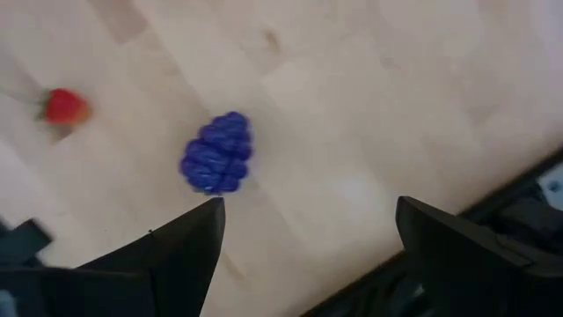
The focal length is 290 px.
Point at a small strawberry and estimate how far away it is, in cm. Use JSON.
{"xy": [65, 113], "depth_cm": 20.5}
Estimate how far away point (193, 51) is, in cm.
21.6
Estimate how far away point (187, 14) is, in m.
0.210
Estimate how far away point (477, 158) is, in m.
0.267
